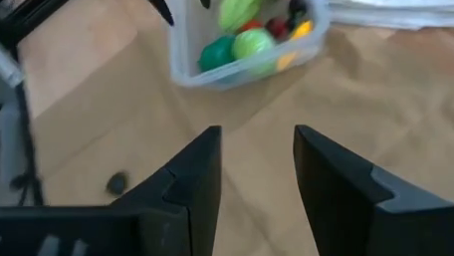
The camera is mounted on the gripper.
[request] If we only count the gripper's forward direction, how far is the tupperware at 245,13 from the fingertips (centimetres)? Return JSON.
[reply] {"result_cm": 29.6}
